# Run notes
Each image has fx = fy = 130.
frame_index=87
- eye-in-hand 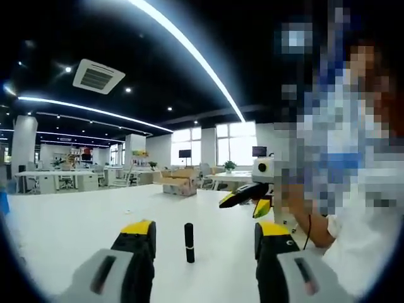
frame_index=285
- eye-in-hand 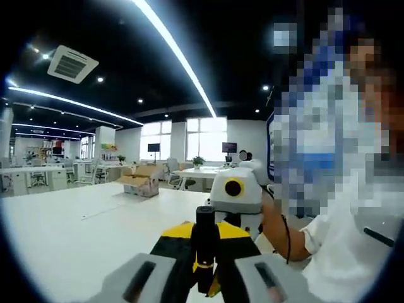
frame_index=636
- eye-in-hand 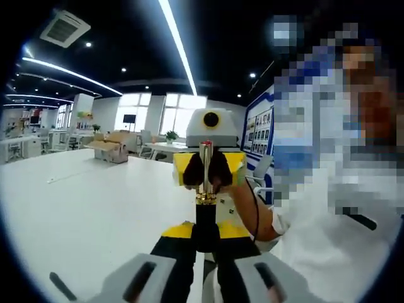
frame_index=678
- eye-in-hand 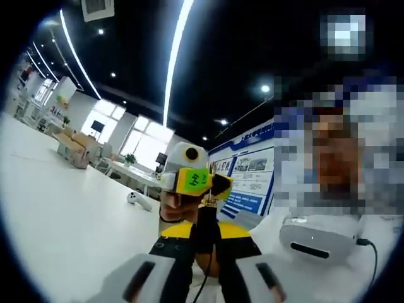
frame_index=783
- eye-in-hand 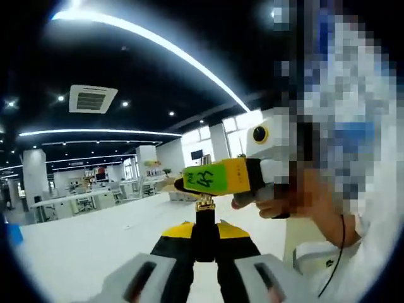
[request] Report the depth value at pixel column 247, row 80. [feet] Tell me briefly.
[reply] Approximately 9.7 feet.
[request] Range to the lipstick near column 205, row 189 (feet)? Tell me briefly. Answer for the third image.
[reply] 0.3 feet from the camera.
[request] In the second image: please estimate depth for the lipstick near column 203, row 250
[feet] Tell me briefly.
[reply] 0.3 feet or so.
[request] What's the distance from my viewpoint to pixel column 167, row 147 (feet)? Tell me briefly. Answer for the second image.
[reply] Estimated at 16.9 feet.
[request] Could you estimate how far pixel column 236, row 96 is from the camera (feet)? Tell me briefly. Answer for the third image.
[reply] 14.5 feet, roughly.
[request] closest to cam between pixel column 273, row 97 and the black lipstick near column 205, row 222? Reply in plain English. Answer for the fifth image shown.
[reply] The black lipstick near column 205, row 222, by the look of it.
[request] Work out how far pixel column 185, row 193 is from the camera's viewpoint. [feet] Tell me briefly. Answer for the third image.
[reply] 1.6 feet, roughly.
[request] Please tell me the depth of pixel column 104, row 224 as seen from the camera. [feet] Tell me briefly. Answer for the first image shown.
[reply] About 1.1 feet from the camera.
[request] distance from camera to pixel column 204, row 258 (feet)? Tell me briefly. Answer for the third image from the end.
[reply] Roughly 0.7 feet from the viewpoint.
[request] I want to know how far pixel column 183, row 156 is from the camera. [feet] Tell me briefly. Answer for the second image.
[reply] Around 16.3 feet.
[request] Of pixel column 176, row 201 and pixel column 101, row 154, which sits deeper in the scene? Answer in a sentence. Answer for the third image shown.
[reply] Pixel column 101, row 154 is deeper.
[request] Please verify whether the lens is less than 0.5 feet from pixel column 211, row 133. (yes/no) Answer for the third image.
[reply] no
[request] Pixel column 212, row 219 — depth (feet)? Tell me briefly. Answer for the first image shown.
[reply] Depth: 1.7 feet.
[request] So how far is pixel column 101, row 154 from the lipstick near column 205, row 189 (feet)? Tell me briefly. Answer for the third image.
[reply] Roughly 2.9 feet in a straight line.
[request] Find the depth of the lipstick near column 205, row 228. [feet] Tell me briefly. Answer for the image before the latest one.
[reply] Looks like 0.3 feet.
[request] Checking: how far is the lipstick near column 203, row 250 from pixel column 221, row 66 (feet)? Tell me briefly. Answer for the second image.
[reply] Around 10.1 feet.
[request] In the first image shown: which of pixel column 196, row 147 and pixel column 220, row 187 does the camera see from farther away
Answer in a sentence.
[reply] My answer is pixel column 196, row 147.
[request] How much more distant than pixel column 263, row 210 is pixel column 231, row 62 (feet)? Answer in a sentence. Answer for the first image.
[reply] My estimate is 6.3 feet.
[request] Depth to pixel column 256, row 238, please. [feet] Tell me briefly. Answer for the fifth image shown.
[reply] Maybe 1.0 feet.
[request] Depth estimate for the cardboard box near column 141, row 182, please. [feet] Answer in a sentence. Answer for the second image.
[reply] Its depth is about 2.4 feet.
